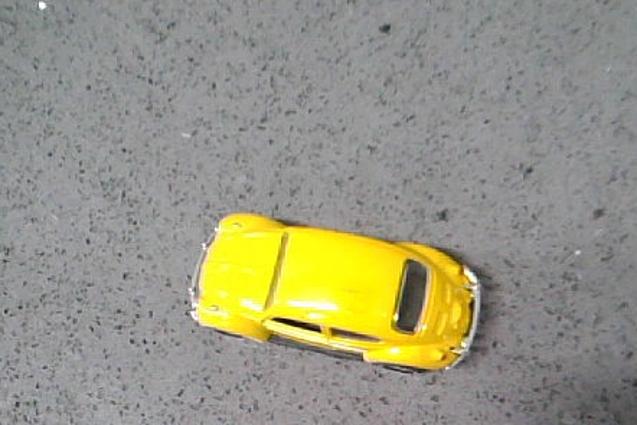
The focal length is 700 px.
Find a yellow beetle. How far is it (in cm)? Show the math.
Pixel: (394, 306)
Opposite edges: (198, 264), (475, 320)
Size in pixels = √((475 − 198)² + (320 − 264)²) = 283 px
Real size ≈ 10.9 cm
Distance from the camera = focal length × real size / size in pixels = 700 × 10.9 / 283 = 27.0 cm
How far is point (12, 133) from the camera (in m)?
0.329
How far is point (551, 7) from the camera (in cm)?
30.3
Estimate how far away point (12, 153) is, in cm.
32.6
